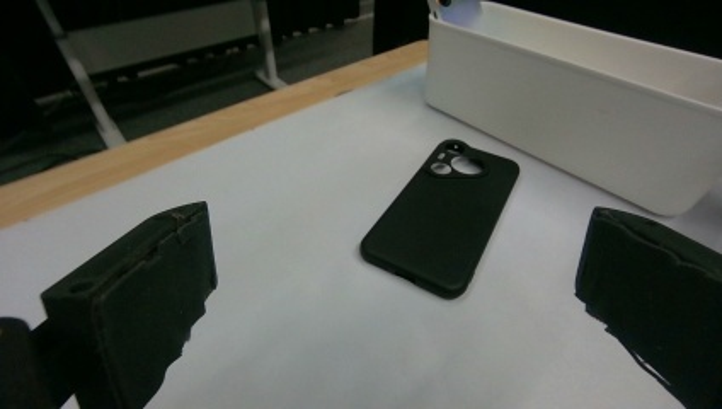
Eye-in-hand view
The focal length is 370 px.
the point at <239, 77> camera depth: 191.6cm
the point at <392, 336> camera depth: 21.8cm
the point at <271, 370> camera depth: 20.2cm
